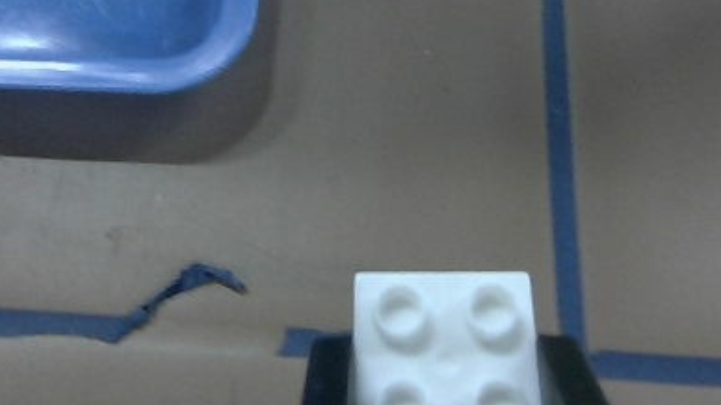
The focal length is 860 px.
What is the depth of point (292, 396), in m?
0.30
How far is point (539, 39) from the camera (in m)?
0.37
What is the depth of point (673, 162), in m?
0.34
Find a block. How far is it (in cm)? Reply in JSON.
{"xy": [445, 378], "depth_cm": 14.6}
